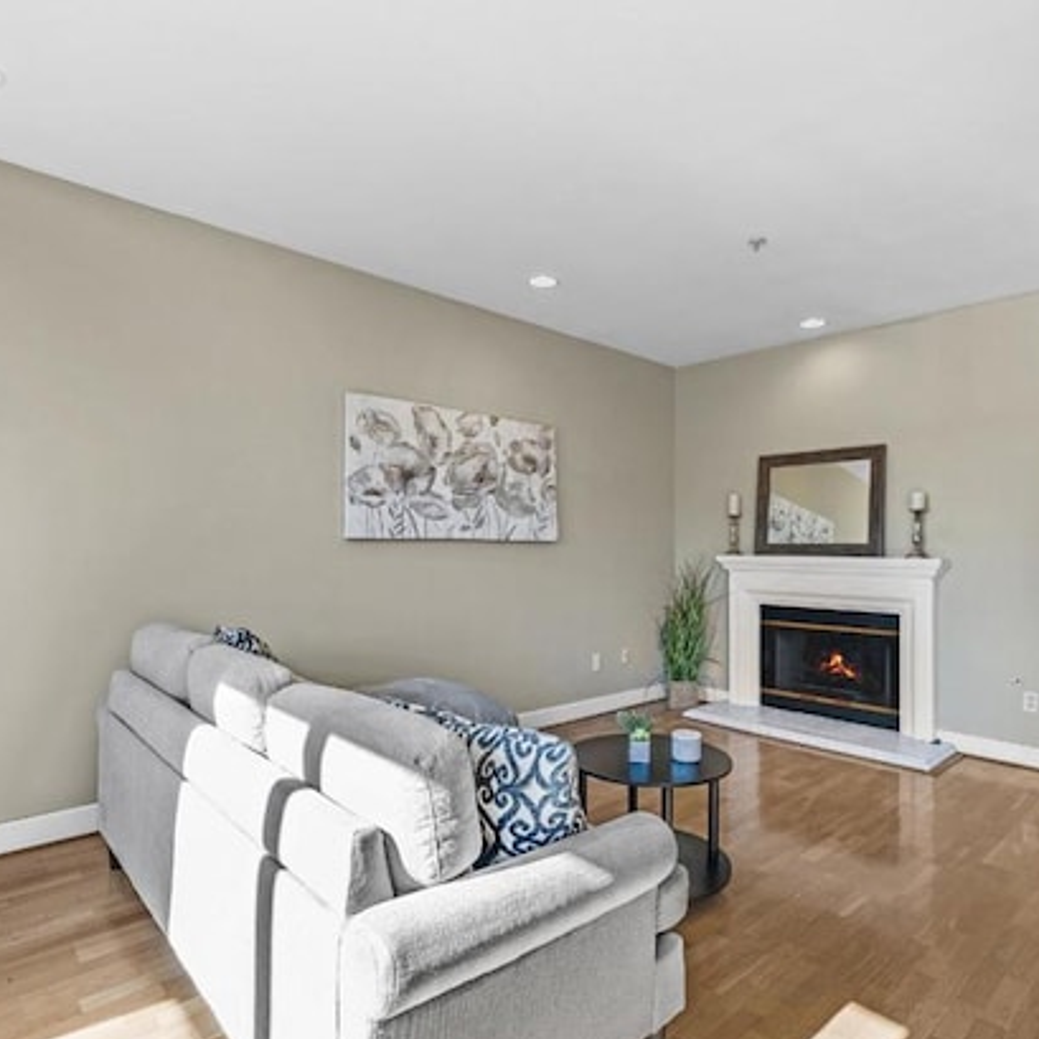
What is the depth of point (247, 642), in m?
2.744
